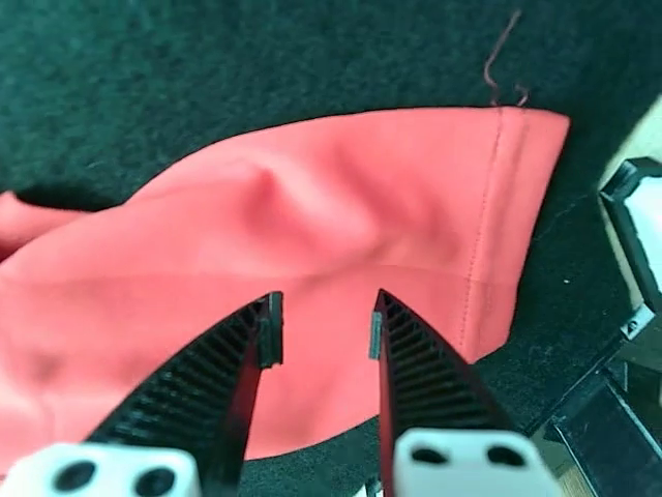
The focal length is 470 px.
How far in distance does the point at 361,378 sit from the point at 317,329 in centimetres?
3.2

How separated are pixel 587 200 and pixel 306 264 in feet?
0.33

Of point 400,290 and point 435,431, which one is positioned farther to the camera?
point 400,290

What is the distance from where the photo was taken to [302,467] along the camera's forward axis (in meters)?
0.22

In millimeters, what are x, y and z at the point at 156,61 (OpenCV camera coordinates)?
(-48, -53, 138)

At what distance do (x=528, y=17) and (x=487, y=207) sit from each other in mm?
61

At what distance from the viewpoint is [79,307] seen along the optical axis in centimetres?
17.7

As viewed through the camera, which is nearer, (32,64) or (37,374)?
(32,64)

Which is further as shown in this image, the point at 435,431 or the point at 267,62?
the point at 267,62

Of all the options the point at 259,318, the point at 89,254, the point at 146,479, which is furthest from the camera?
the point at 89,254

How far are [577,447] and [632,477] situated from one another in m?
0.02

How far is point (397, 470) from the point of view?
0.243ft

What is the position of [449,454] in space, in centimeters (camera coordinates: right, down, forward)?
(2.1, 3.4, 7.7)

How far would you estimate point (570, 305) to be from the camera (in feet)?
0.62

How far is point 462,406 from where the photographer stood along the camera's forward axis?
8.8 cm

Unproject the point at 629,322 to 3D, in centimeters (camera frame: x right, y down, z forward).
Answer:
(12.7, 3.3, 19.3)

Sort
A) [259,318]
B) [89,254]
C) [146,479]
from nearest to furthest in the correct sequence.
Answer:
[146,479], [259,318], [89,254]

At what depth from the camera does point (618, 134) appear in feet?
0.51

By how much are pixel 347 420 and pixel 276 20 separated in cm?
16.0

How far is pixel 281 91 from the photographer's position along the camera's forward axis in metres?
0.15

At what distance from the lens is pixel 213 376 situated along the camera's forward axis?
97 mm

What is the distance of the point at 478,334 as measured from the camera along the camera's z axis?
185mm

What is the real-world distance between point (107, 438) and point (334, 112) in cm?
11.2
